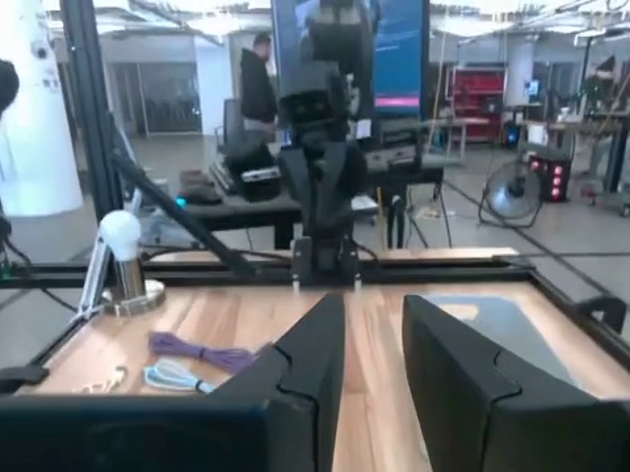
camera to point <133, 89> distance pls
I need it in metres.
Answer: 4.587 metres.
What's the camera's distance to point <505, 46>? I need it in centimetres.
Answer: 465.0 centimetres.
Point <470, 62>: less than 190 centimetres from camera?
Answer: No.
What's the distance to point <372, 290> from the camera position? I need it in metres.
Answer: 0.732 metres.
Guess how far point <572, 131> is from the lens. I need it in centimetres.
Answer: 412.7 centimetres.
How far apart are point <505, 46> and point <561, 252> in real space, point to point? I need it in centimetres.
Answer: 279.2 centimetres.
